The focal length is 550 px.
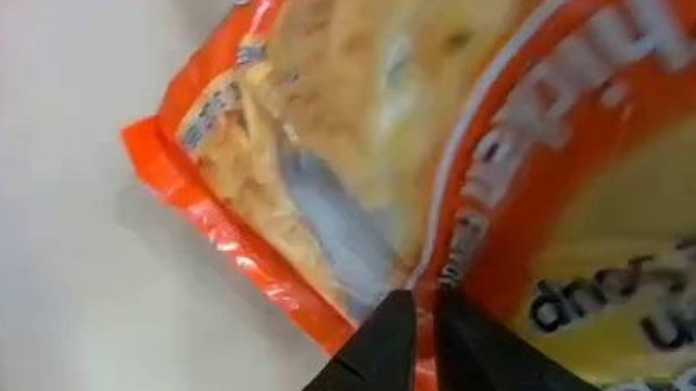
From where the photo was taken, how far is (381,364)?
2.86 inches

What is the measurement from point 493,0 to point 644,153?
0.033 metres

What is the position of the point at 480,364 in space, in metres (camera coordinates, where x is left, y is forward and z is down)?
(-0.018, 0.072, 0.023)

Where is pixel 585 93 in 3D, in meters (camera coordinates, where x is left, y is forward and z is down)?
(-0.036, 0.081, -0.015)

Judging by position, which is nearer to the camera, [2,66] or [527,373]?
[527,373]

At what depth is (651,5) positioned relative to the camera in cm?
7.4

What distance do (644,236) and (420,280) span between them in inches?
1.54

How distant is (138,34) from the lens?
122 mm

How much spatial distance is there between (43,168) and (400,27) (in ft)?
0.298

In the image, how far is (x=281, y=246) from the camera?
0.112m

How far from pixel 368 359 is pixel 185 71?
0.073 meters

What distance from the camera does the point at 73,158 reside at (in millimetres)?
130

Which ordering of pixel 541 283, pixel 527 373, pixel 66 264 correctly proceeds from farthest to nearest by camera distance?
pixel 66 264 > pixel 541 283 > pixel 527 373

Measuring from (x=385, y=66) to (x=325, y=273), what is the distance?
0.041m

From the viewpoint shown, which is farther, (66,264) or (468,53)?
(66,264)

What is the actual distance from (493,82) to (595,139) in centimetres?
1.9

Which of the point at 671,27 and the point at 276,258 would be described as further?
the point at 276,258

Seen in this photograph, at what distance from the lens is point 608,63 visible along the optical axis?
0.258 ft

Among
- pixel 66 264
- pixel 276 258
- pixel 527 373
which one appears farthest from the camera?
pixel 66 264

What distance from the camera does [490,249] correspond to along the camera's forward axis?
0.309ft

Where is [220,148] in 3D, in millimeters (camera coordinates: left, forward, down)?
(25, 114, -9)

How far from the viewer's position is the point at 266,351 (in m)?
0.122

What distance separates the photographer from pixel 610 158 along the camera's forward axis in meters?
0.081
